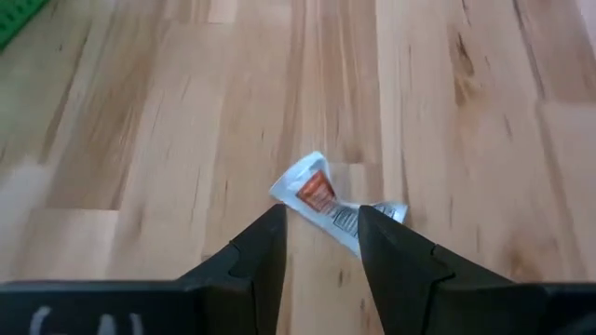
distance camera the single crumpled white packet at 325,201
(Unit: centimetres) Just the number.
15.0
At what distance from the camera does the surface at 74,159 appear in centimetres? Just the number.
15.5
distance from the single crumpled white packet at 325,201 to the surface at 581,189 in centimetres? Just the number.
13.4
